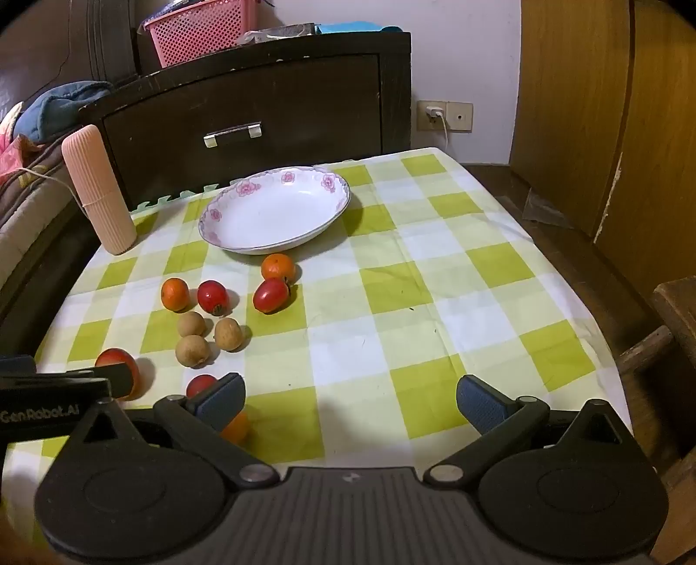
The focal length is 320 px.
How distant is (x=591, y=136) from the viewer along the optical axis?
50.7 centimetres

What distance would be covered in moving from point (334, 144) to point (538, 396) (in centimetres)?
44.6

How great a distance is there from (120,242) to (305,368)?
343mm

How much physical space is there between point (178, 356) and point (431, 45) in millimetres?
919

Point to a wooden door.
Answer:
(608, 109)

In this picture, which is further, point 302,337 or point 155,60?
point 155,60

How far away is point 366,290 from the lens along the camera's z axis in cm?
30.0

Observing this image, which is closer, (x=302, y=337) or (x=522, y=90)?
(x=302, y=337)

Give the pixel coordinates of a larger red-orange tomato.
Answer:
(115,356)

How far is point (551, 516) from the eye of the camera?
0.039 m

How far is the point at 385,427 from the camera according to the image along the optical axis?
0.687 ft

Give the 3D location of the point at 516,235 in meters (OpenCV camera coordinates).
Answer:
(0.190, -0.076, 0.333)

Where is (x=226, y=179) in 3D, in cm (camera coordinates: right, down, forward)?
(-20.7, -20.3, 48.2)

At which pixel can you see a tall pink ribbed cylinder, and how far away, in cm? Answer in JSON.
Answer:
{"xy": [98, 189], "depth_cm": 30.4}

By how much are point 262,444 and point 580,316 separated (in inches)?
11.61

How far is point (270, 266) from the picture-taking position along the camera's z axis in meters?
0.303

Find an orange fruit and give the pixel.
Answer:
[237,428]

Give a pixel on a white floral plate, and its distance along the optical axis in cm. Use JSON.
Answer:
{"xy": [274, 211], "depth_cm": 39.6}

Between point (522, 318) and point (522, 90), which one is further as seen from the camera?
point (522, 90)

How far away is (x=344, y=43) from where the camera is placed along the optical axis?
351 millimetres

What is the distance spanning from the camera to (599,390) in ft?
0.646

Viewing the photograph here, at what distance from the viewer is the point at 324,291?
303mm
